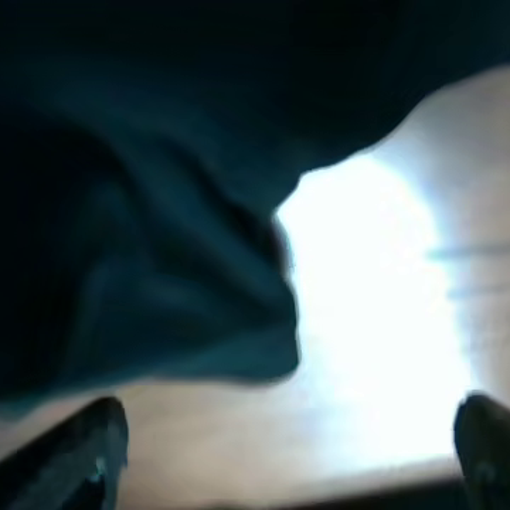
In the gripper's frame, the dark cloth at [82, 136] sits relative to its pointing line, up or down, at 49 mm up.
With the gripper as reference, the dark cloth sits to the left.
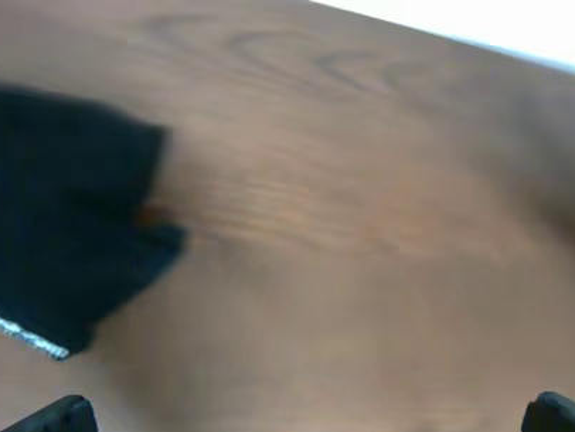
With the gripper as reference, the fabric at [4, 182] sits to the left.
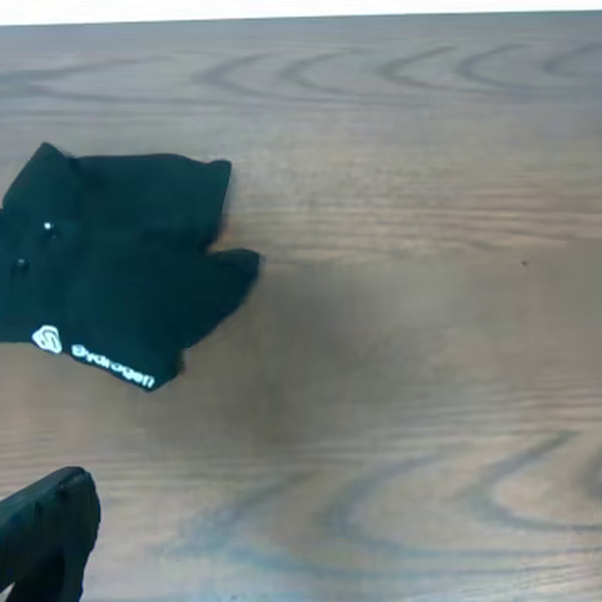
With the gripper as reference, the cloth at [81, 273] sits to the left.
